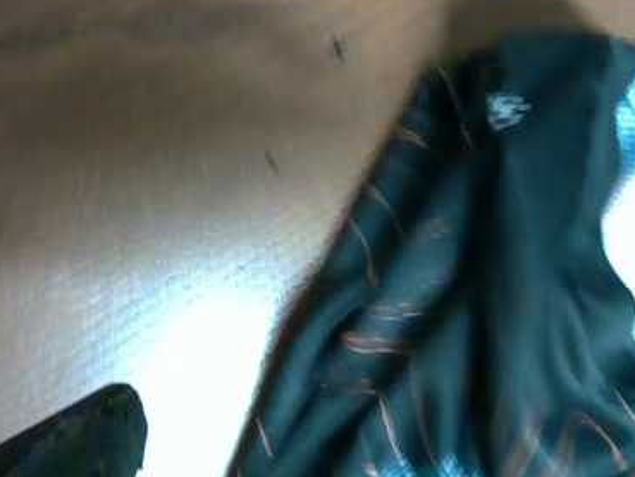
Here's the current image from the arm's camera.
Input: Estimate the distance between the camera and the jersey at (524, 281). [inches] Tell me briefly.
Output: Depth: 5.6 inches.
Input: Estimate the distance between the camera and the surface at (324, 284). [inches] Tell me briefly.
Output: Depth: 6.6 inches.
Input: Estimate the distance between the camera and the surface at (7, 334). [inches] Tell me briefly.
Output: Depth: 5.6 inches.
Input: Estimate the distance between the camera and the surface at (577, 245). [inches] Tell me briefly.
Output: Depth: 5.7 inches.
Input: Estimate the distance between the camera and the surface at (429, 341). [inches] Tell me briefly.
Output: Depth: 6.0 inches.
Input: Estimate the distance between the camera and the surface at (625, 433). [inches] Tell me briefly.
Output: Depth: 6.3 inches.
